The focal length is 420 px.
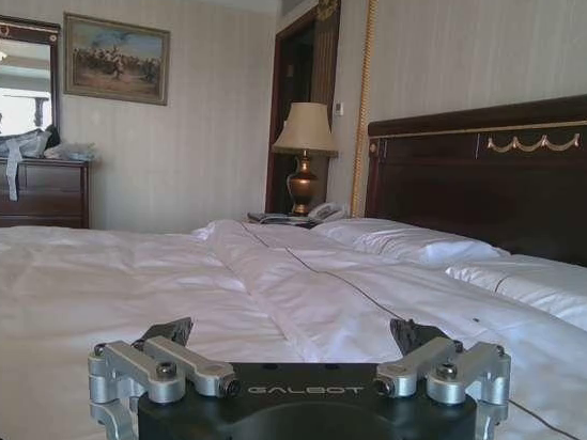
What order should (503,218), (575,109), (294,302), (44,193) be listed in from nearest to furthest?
(294,302), (575,109), (503,218), (44,193)

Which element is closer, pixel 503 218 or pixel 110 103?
pixel 503 218

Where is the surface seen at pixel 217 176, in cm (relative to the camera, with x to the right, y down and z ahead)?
(-71.0, -40.2, 388.6)

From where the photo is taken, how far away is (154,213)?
12.139 ft

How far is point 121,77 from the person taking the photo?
342.6cm

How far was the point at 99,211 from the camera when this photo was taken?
11.522ft

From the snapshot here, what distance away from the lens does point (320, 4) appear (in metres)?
3.05

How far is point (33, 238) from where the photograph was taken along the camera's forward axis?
1.44m

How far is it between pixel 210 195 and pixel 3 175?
165.2 cm

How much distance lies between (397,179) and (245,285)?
1.36 meters

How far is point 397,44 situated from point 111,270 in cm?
189.6

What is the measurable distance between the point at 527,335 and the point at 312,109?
7.094ft

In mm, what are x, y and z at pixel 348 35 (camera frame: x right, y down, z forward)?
(350, -1194, 2753)

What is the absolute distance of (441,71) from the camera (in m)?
1.99

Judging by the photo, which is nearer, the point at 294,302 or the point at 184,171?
the point at 294,302

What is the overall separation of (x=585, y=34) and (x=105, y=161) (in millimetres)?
3273

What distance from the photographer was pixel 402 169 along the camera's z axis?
2146 mm

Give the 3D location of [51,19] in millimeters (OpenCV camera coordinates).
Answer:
(-1884, -1567, 3179)

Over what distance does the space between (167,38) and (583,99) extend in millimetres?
3162

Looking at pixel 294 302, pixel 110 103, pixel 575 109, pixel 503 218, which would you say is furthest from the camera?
pixel 110 103

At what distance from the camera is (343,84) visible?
278.8cm

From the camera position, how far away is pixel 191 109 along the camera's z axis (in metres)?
3.71
